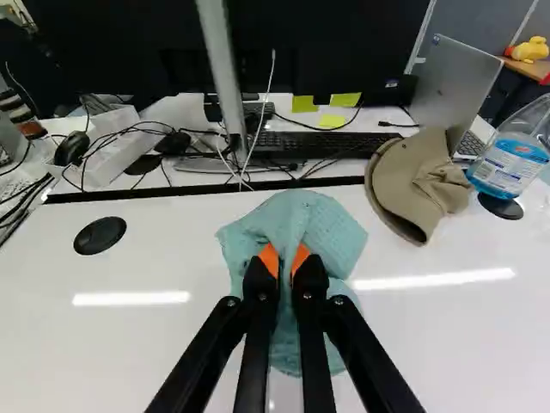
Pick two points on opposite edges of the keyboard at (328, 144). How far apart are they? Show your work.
Real span ≈ 32.7 cm
Opposite edges: (256, 144), (381, 144)
Span in the image = 381 − 256 = 125 px
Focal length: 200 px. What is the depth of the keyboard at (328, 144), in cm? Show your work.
Depth = focal length × real span ÷ span in the image = 200 × 32.7 ÷ 125 = 52.3 cm
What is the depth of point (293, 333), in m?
0.126
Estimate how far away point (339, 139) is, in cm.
55.3
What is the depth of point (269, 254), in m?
0.145
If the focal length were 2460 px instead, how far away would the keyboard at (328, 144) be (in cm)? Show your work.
Depth = focal length × real span ÷ span in the image = 2460 × 32.7 ÷ 125 = 643.5 cm
